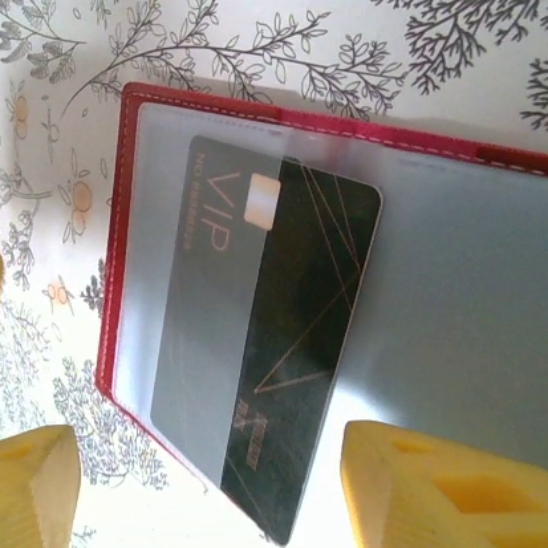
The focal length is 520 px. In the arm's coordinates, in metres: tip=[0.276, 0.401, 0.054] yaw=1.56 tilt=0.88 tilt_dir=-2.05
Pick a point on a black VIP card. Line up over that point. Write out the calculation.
Black VIP card: pixel (270, 356)
Where the gripper would land: (313, 400)
Error right in the picture ≈ -0.013 m
Error up in the picture ≈ 0.007 m
Picture right, in the arm's axes = (cos(yaw), sin(yaw)) = (cos(1.56), sin(1.56)) = (0.011, 1.000)
Picture up, in the arm's axes = (-sin(yaw), cos(yaw)) = (-1.000, 0.011)
Move = error right × picture right + error up × picture up = -0.013 × (0.011, 1.000) + 0.007 × (-1.000, 0.011) = (-0.007, -0.013) m
New position = tip + move = (0.276, 0.401) + (-0.007, -0.013) = (0.269, 0.388) m
Length of the move = √((-0.007)² + (-0.013)²) = 0.015 m
Lined up before moving (within 0.02 m)? 0.015 < 0.02, so yes
